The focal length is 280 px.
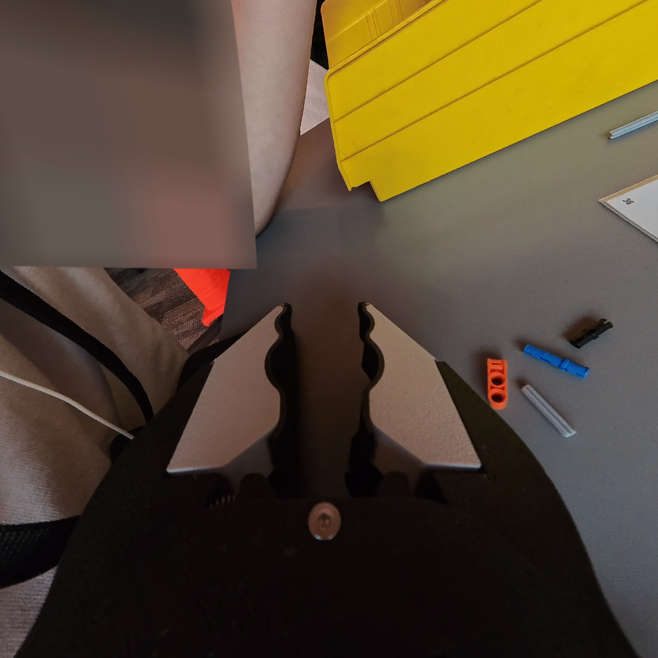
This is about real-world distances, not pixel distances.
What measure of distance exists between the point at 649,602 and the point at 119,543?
14.8cm

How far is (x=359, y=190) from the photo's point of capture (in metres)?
0.268

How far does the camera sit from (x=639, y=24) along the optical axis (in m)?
0.152

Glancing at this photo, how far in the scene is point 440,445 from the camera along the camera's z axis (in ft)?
0.221

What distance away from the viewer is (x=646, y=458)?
0.100 meters

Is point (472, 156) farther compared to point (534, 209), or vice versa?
point (472, 156)

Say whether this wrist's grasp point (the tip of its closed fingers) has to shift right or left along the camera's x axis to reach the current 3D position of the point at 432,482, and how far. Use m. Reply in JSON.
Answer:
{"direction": "right", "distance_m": 0.025}

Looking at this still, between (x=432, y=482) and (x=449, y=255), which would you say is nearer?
(x=432, y=482)

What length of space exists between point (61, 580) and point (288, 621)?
0.131 feet

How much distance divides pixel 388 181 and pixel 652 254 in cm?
16.3

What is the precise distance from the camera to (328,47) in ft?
0.971

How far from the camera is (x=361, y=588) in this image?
4.2 centimetres

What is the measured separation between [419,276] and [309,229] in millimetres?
134

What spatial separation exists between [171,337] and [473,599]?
0.262 m

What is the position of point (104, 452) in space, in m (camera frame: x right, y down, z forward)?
(-0.131, 0.072, 0.161)

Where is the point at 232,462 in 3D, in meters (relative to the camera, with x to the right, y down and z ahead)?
(-0.022, 0.031, 0.064)

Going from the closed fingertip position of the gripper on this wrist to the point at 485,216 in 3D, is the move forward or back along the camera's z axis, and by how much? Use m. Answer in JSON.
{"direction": "forward", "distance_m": 0.032}

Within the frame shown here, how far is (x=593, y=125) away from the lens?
0.182 meters

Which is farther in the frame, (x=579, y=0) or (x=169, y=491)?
(x=579, y=0)

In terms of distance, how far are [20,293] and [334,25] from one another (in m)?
0.365

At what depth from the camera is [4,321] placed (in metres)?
0.149

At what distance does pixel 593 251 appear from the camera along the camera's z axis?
0.144 meters

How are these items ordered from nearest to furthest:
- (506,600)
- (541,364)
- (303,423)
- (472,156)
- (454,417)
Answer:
(506,600), (454,417), (541,364), (303,423), (472,156)

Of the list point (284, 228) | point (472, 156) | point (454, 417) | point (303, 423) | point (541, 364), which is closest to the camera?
point (454, 417)

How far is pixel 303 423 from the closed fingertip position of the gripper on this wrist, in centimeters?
7.4

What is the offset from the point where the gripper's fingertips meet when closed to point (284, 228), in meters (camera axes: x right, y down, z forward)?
(-0.046, -0.095, 0.143)

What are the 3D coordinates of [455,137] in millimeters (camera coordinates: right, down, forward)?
(90, -137, 197)
